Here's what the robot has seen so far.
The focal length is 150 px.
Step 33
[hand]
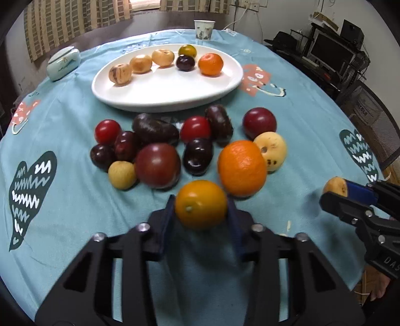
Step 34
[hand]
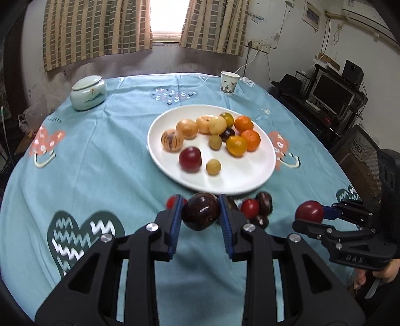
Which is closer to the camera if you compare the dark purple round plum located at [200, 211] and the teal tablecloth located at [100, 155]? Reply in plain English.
Going with the dark purple round plum.
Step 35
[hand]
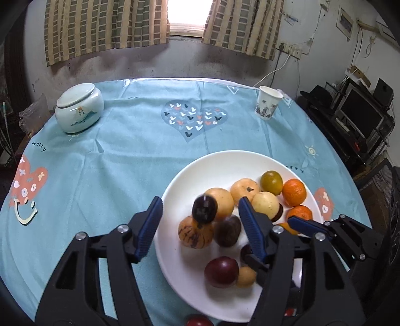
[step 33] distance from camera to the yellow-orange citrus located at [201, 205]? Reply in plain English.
Close to 9.3 centimeters.
